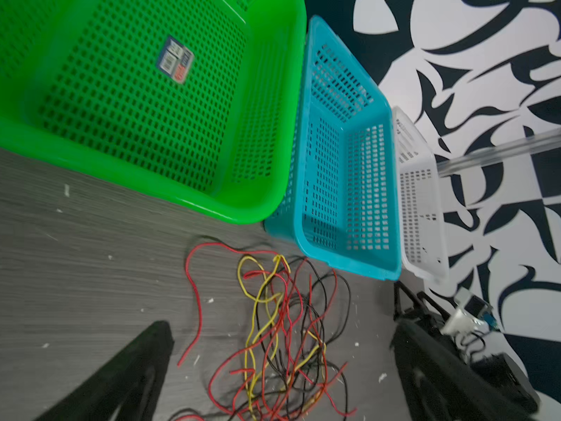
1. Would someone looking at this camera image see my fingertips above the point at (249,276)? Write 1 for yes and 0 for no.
0
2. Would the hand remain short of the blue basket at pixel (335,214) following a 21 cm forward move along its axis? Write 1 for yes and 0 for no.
1
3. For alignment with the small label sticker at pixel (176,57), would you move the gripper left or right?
Left
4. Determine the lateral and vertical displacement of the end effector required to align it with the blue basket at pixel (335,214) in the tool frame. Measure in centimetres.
Right: 11.6 cm and down: 14.4 cm
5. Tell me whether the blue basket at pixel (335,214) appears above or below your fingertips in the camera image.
Above
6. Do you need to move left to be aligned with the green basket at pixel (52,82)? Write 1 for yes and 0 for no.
1
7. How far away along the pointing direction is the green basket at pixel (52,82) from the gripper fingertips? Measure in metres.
0.172 m
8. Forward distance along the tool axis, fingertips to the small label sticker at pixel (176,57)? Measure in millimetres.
279 mm
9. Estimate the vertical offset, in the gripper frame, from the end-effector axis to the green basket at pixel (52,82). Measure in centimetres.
Up: 8.3 cm
